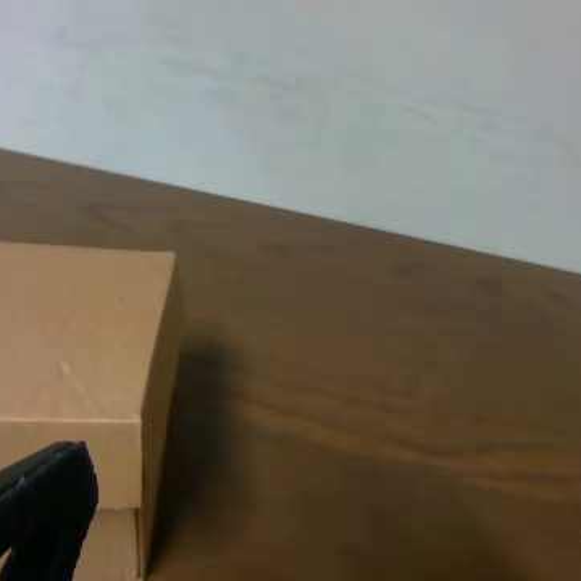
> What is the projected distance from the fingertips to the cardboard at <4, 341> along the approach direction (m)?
0.106 metres
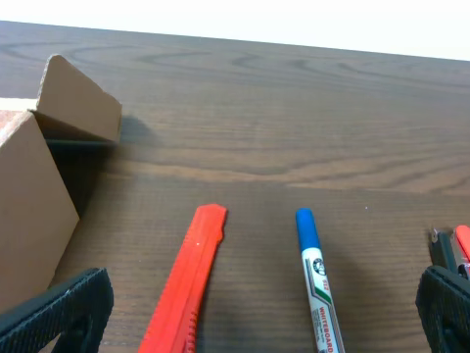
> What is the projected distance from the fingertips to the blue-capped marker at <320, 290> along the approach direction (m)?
0.086 metres
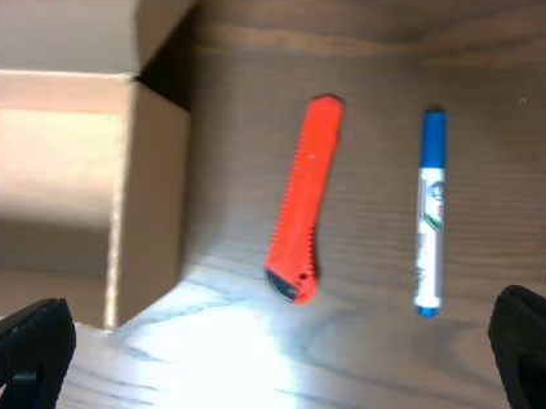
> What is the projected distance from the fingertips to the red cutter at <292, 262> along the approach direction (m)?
0.168 metres
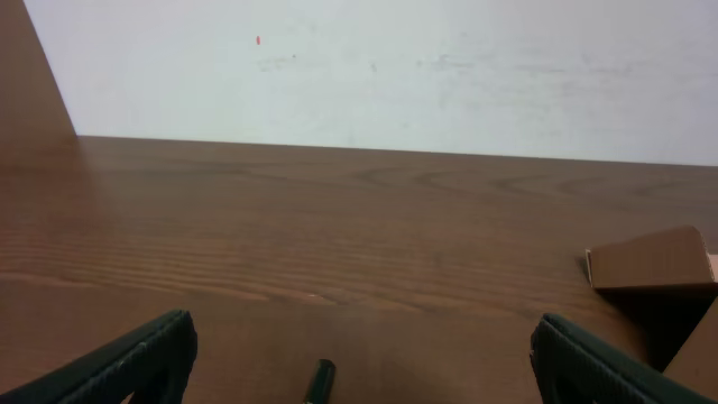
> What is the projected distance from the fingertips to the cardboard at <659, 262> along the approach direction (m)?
0.145 metres
